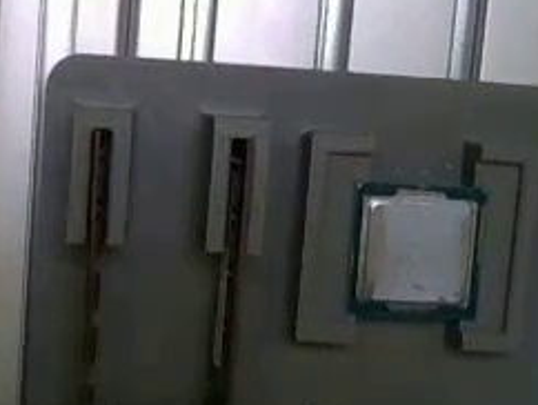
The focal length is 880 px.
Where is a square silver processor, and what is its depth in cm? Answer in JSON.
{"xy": [414, 234], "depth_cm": 23.9}
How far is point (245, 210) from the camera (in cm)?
22.8
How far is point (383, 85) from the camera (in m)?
0.246
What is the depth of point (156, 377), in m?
0.252
